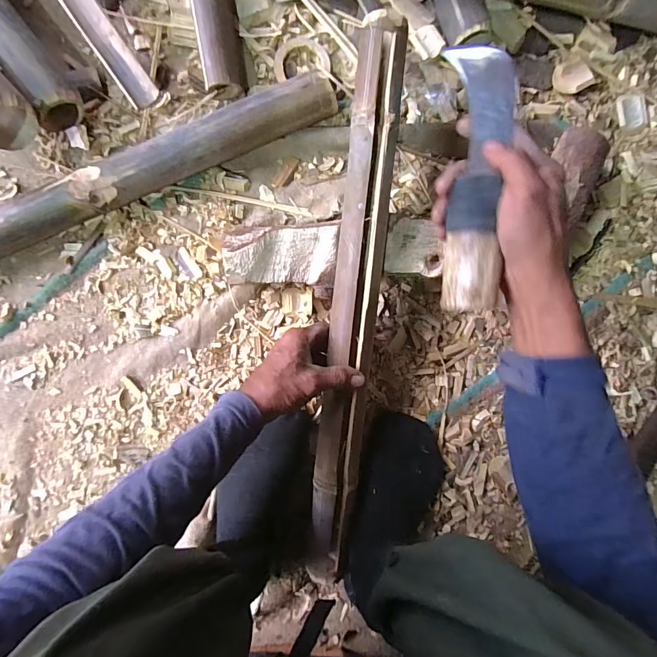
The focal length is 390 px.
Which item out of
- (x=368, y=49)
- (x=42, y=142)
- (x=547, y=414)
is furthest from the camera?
(x=42, y=142)

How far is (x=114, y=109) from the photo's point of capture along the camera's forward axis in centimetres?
50.1

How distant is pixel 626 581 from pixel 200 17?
2.214 ft

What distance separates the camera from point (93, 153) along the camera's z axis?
0.50 m

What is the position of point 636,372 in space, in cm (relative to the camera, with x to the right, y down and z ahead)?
(45.6, 6.1, 55.2)

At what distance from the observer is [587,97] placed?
514mm

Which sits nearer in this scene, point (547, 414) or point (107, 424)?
point (547, 414)

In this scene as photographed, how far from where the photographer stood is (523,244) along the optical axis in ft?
0.93

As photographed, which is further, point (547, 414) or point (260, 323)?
point (260, 323)

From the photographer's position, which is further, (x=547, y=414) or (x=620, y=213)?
(x=620, y=213)

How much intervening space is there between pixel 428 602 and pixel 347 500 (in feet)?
0.69

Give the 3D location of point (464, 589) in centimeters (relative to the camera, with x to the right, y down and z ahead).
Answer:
(9.3, 17.5, 27.0)

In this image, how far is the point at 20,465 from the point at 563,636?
23.54 inches

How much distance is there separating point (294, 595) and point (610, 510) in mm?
436

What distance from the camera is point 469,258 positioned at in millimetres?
307

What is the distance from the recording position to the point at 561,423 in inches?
11.83

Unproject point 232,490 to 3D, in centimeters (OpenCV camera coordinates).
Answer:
(-11.6, 19.7, 50.5)

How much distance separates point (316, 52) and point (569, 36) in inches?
13.97

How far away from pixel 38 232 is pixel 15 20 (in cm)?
23.3

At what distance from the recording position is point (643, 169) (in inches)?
20.50

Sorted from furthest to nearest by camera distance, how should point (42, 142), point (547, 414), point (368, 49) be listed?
point (42, 142)
point (368, 49)
point (547, 414)

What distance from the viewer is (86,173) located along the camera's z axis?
451 mm

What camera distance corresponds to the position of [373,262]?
17.15 inches
